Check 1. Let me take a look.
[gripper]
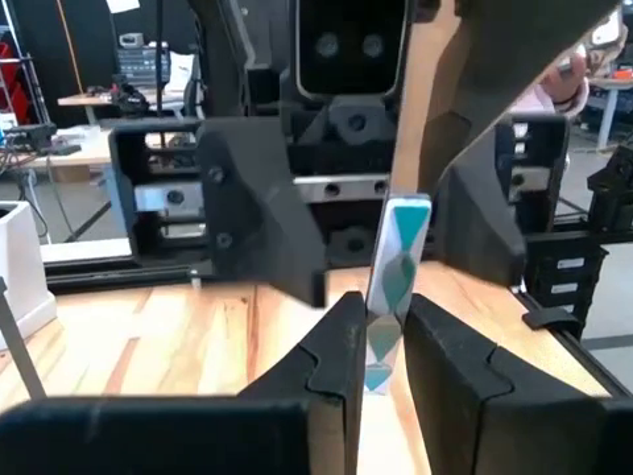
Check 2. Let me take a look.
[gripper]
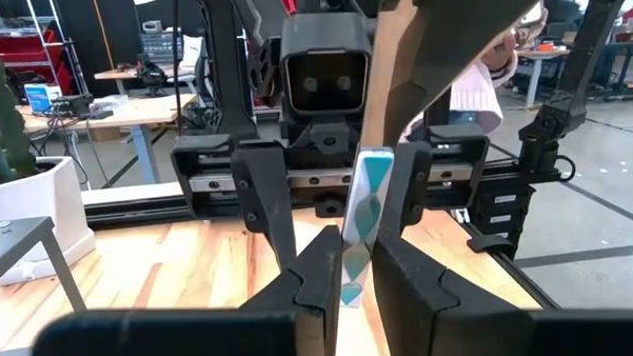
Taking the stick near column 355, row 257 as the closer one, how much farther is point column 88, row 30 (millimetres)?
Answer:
Roughly 3825 millimetres
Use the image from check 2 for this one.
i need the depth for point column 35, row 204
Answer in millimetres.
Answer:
Roughly 444 millimetres
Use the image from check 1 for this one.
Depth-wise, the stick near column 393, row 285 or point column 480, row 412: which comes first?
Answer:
Point column 480, row 412
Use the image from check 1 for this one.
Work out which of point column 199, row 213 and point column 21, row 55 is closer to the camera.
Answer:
Point column 199, row 213
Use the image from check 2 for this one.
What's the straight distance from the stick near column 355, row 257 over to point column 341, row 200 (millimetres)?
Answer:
Roughly 120 millimetres
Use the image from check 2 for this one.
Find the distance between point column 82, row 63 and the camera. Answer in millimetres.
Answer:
Roughly 3990 millimetres
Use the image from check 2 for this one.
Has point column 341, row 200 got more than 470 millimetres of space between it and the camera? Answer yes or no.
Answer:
No
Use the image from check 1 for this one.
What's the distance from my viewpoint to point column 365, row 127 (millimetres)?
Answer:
Roughly 166 millimetres
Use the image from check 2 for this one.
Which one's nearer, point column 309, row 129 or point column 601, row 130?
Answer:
Point column 309, row 129
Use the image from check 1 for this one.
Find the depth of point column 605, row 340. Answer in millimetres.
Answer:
Roughly 1670 millimetres
